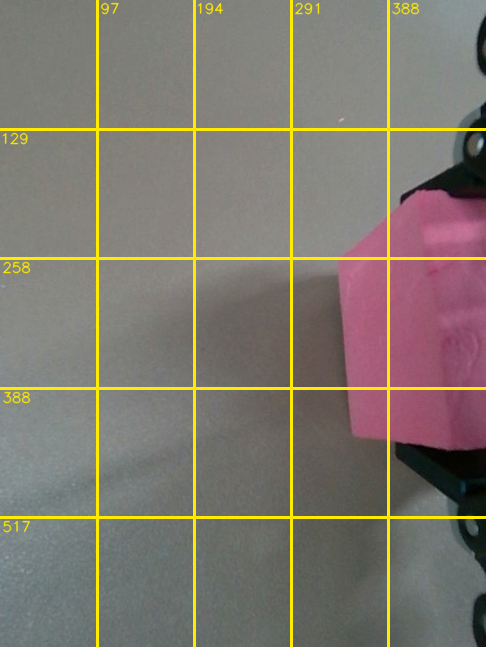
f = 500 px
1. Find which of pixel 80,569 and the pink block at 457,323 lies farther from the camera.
pixel 80,569
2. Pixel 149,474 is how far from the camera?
6.0 inches
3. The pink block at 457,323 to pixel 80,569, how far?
4.7 inches
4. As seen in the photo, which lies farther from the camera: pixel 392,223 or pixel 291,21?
pixel 291,21
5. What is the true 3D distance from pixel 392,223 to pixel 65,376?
4.2 inches
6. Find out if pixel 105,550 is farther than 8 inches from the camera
no
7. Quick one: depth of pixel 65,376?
6.2 inches
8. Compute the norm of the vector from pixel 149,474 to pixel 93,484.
0.6 inches
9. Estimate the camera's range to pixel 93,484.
5.9 inches
